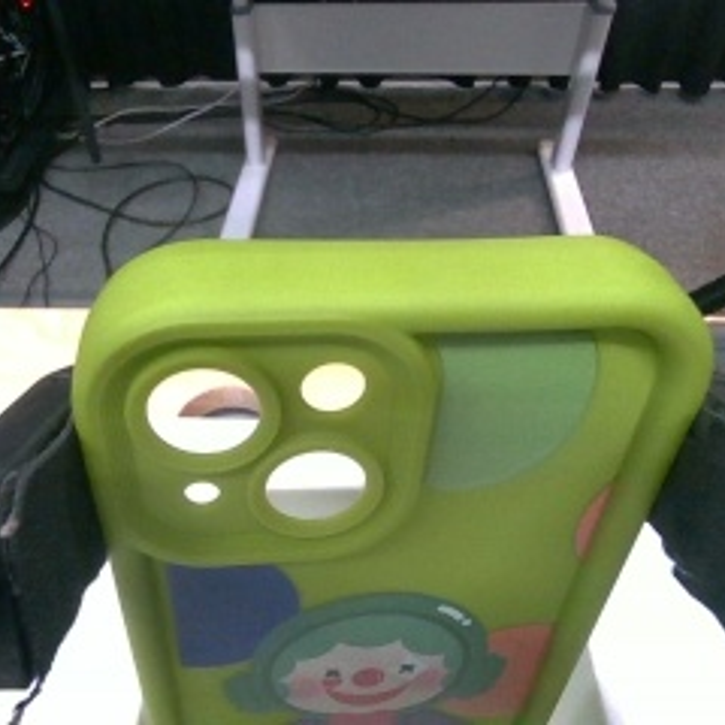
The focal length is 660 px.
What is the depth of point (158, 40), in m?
1.923
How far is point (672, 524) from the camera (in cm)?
8.6
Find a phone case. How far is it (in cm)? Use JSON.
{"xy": [382, 415], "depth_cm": 7.5}
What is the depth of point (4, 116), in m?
1.528
